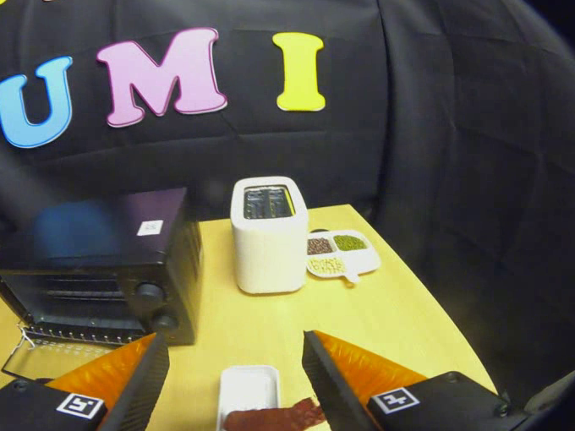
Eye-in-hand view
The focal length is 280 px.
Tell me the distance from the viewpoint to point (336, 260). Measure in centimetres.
52.9 centimetres

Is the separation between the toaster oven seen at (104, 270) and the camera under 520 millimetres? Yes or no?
Yes

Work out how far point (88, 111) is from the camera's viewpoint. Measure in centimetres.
59.7 centimetres

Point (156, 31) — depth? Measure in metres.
0.559 metres

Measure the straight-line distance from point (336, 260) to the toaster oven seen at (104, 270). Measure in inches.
16.0 inches

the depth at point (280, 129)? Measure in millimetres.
826 millimetres

